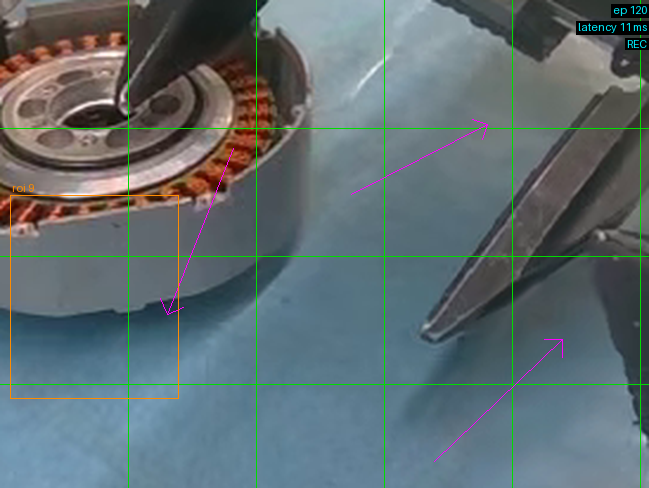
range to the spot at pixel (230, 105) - 20 cm
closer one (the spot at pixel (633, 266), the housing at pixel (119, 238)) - The spot at pixel (633, 266)
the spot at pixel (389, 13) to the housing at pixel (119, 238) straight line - 15 cm
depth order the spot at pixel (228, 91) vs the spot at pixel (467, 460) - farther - The spot at pixel (228, 91)
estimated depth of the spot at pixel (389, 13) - 29 cm
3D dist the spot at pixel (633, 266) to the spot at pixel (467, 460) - 8 cm
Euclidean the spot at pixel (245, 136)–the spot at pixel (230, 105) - 1 cm
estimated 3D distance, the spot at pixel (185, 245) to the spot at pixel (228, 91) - 4 cm
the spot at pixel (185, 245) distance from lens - 17 cm
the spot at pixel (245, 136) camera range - 19 cm
